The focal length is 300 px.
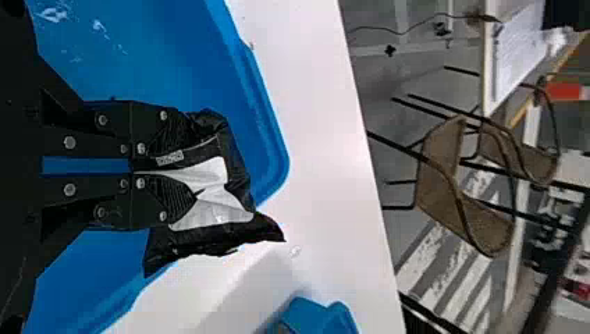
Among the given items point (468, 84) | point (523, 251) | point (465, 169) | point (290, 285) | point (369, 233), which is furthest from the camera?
point (523, 251)

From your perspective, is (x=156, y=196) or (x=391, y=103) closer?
(x=156, y=196)

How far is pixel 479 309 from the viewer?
458.0 cm

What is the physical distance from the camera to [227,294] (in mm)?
361

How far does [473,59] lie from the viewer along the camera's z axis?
245.3 cm

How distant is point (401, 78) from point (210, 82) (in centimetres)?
180.7

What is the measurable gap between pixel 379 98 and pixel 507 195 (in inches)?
134.01

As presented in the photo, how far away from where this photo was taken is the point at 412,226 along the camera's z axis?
7.932 feet

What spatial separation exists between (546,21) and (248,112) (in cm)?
126.8

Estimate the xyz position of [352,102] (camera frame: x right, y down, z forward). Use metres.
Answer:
(0.081, -0.090, 0.428)

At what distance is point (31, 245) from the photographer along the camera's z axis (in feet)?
0.28

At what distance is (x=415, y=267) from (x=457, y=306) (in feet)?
5.64

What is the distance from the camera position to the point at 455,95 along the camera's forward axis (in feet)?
7.81

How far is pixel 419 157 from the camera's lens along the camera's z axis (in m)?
1.27

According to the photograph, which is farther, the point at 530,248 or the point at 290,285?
the point at 530,248

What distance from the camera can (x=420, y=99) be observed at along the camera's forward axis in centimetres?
189.1

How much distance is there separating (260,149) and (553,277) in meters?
1.63

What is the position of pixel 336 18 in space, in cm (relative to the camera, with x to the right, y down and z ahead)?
(5.0, -18.2, 37.1)

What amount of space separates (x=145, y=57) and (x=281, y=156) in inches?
5.41

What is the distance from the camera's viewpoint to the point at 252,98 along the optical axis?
0.785 ft

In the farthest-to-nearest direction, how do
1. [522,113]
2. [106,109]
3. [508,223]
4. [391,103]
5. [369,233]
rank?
[522,113]
[391,103]
[508,223]
[369,233]
[106,109]

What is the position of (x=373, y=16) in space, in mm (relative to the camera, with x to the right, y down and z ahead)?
(406, -780, 1555)

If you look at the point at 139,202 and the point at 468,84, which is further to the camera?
the point at 468,84
